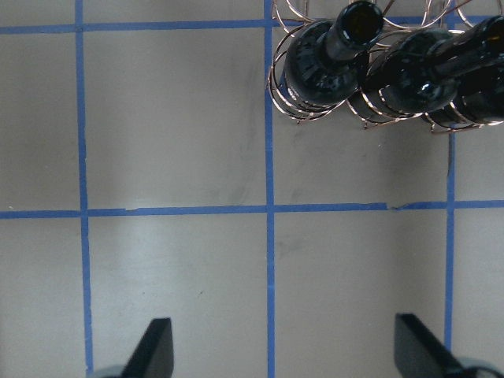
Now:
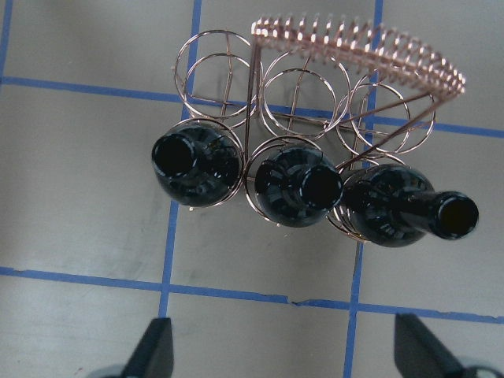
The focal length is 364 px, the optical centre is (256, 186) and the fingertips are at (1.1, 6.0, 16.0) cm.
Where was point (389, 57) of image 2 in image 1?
out of view
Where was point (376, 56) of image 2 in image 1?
out of view
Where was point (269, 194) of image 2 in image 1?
[402, 81]
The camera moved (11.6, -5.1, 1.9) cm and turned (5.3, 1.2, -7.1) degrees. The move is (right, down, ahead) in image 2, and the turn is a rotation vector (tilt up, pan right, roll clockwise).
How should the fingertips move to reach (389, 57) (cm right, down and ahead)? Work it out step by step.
Same point in image 1: out of view, so can't triangulate
Estimated depth: about 16.0 cm
Right of the camera = (x - centre x) * depth / focal length = (389 - 256) * 16.0 / 364 = 5.8 cm
Down from the camera = (y - centre y) * depth / focal length = (57 - 186) * 16.0 / 364 = -5.7 cm
From the fingertips = (right, down, depth) - fingertips = (5.8, -5.7, 16.0) - (1.1, 6.0, 16.0) = (4.7, -11.7, 0.0) cm
Would the fingertips close on that exact spot? no
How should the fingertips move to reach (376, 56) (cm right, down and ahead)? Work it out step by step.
Same point in image 1: out of view, so can't triangulate
Estimated depth: about 15.8 cm
Right of the camera = (x - centre x) * depth / focal length = (376 - 256) * 15.8 / 364 = 5.2 cm
Down from the camera = (y - centre y) * depth / focal length = (56 - 186) * 15.8 / 364 = -5.6 cm
From the fingertips = (right, down, depth) - fingertips = (5.2, -5.6, 15.8) - (1.1, 6.0, 16.0) = (4.1, -11.6, -0.2) cm
Would the fingertips close on that exact spot? no
